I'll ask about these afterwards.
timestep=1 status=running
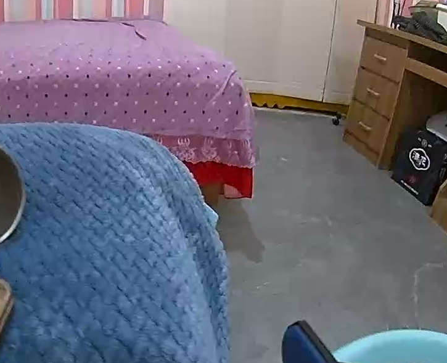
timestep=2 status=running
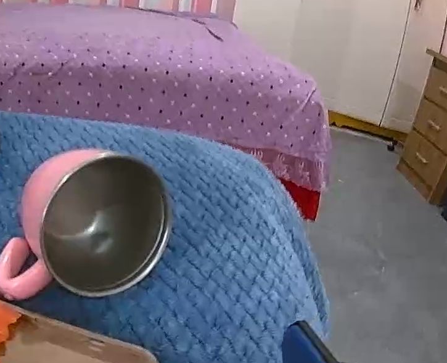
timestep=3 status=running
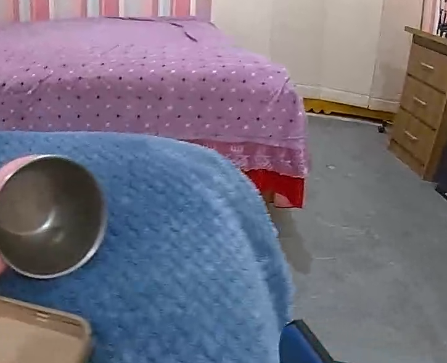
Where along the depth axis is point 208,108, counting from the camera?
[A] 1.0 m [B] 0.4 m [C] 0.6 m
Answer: A
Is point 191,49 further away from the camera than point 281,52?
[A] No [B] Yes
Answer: A
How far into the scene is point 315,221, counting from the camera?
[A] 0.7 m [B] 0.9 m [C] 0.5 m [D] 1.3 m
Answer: D
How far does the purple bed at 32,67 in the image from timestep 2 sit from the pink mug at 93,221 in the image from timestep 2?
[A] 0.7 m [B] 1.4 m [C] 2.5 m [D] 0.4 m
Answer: A
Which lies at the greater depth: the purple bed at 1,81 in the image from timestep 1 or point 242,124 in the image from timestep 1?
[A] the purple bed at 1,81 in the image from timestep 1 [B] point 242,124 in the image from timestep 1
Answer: B
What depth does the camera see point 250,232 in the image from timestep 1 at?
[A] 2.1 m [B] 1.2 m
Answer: B
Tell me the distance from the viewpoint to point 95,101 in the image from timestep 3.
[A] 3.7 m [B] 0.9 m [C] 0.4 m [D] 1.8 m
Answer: B
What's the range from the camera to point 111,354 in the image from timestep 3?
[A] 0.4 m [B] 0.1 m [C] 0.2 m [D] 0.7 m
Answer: C
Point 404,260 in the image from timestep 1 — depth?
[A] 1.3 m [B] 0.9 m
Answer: A
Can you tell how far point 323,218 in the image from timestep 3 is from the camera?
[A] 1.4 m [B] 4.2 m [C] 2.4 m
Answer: A
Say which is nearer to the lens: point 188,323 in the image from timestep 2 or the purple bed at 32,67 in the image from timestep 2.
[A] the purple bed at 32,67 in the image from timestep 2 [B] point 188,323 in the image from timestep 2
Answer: B
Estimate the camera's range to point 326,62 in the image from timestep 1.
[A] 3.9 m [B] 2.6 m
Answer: B
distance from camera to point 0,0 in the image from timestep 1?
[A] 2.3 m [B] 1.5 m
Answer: A
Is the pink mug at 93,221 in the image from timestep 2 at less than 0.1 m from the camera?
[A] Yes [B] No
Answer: B
